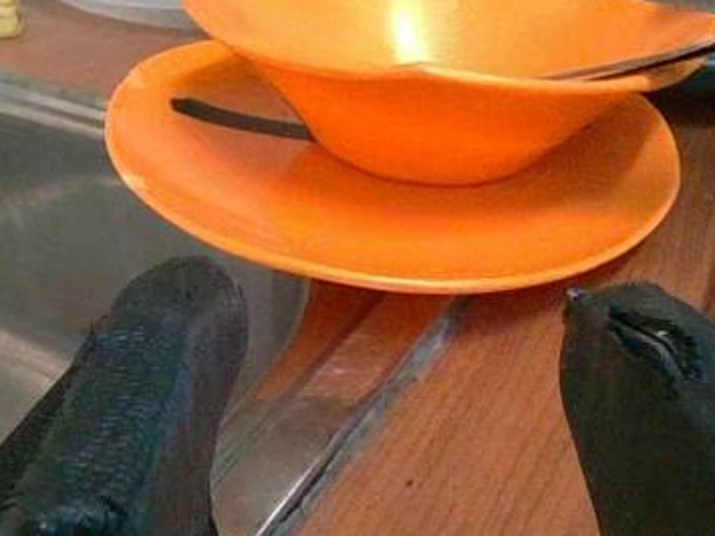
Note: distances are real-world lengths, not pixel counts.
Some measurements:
The segment joining pixel (274, 136) and pixel (705, 250) has a length of 17.1 cm.
Pixel (705, 250) appears at a camera distance of 30.2 cm.
The actual distance between pixel (266, 25) and pixel (393, 1) is close to 7.5 cm.
Pixel (274, 136) appears at a camera distance of 33.3 cm.
From where the picture was taken, pixel (393, 1) is about 37.5 cm away.
Of pixel (266, 25) and pixel (444, 164), the one with the larger depth is pixel (266, 25).
Looking through the camera, pixel (540, 218) is about 28.0 cm away.
